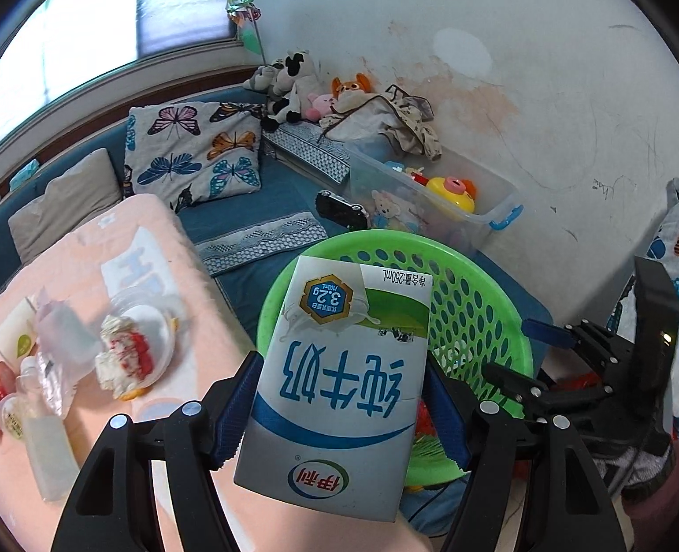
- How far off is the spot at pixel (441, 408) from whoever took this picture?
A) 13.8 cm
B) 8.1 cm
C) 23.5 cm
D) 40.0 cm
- B)
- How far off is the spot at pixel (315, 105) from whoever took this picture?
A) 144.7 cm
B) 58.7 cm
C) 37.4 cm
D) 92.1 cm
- D)
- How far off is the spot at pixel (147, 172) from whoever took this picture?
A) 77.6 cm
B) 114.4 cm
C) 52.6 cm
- A)
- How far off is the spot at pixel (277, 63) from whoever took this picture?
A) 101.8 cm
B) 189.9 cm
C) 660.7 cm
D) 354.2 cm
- A)
